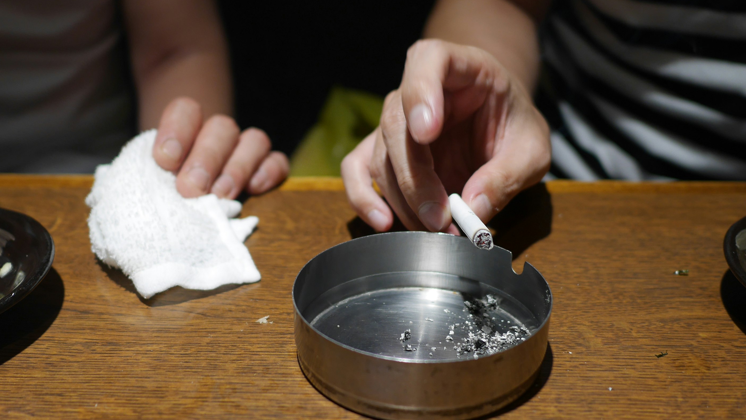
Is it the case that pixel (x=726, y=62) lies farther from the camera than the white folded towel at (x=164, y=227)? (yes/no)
Yes.
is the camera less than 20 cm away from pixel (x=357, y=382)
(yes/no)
No.
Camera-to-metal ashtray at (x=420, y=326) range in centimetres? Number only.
37
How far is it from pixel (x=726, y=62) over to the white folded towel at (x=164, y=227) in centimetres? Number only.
40
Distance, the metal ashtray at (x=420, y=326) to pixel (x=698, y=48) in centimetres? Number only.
34
